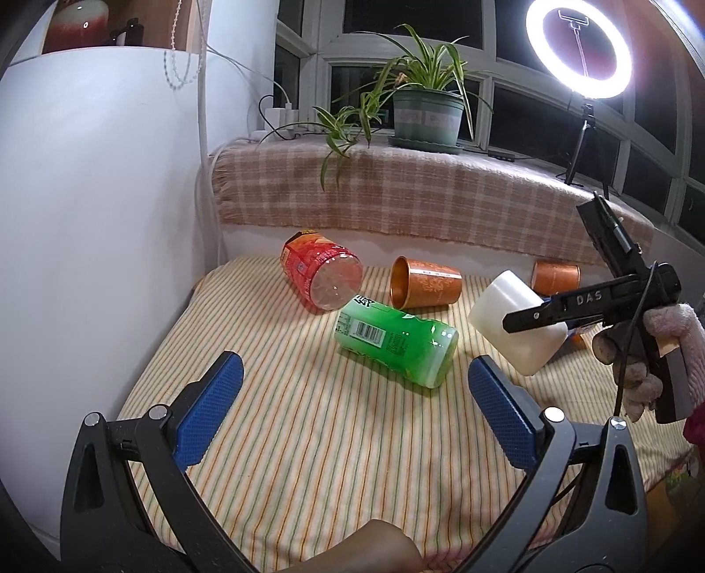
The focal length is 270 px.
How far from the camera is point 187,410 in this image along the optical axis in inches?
2.58

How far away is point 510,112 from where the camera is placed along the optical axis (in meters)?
0.850

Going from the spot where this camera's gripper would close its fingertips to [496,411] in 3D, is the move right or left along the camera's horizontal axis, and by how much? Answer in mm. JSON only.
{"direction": "right", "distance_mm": 51}

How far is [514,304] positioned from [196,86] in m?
0.545

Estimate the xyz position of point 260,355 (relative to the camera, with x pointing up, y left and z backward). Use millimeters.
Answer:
(-85, 104, -285)

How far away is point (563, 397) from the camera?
0.227 m

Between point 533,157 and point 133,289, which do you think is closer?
point 133,289

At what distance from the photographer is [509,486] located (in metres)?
0.156

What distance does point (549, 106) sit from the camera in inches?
30.90

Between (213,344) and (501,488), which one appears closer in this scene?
(501,488)

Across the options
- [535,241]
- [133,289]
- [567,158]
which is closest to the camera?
[133,289]

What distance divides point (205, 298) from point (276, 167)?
0.227 meters

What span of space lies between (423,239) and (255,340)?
29.3 centimetres

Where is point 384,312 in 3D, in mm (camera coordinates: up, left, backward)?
(-32, -31, -270)

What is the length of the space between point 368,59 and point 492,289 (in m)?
1.030

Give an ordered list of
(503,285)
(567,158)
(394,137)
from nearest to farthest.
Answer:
(503,285) < (394,137) < (567,158)

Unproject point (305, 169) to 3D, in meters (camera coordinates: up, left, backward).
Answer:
(0.166, 0.072, -0.383)

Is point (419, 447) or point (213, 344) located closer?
point (419, 447)

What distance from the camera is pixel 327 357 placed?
0.949 feet

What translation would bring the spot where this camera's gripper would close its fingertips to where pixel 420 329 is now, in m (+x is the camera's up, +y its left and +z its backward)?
(-0.011, -0.062, -0.112)

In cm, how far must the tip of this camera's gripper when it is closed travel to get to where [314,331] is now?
20.0

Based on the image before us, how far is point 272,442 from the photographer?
20.0 centimetres

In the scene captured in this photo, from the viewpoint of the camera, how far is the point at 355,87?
2.984ft

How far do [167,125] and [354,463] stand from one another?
475 millimetres

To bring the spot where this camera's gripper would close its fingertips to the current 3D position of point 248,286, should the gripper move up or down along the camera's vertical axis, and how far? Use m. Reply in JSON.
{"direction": "up", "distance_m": 0.025}

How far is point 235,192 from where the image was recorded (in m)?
0.411

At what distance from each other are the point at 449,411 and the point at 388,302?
18.3cm
